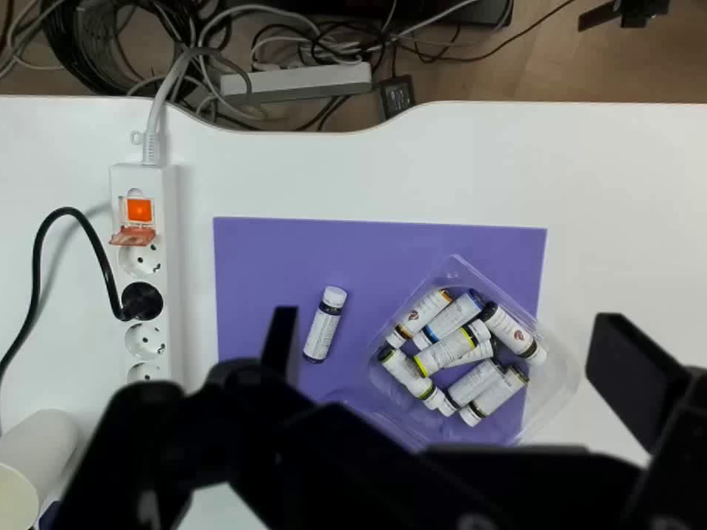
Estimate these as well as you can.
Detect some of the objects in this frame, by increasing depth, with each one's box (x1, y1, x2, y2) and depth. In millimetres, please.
- white power strip: [109, 163, 183, 384], 492 mm
- black power plug: [121, 282, 163, 321], 501 mm
- small white bottle: [414, 319, 491, 377], 516 mm
- small white bottle: [412, 289, 483, 350], 520 mm
- small white bottle: [386, 289, 452, 348], 521 mm
- small white bottle: [479, 302, 547, 366], 525 mm
- small white bottle: [303, 286, 347, 364], 529 mm
- small white bottle: [446, 335, 501, 367], 531 mm
- purple sheet: [214, 217, 546, 400], 537 mm
- small white bottle: [377, 345, 445, 410], 539 mm
- small white bottle: [459, 366, 529, 427], 550 mm
- clear plastic container: [322, 255, 581, 451], 579 mm
- white power strip: [220, 62, 373, 105], 1321 mm
- black power adapter: [379, 75, 416, 121], 1384 mm
- black cable bundle: [42, 0, 231, 101], 1389 mm

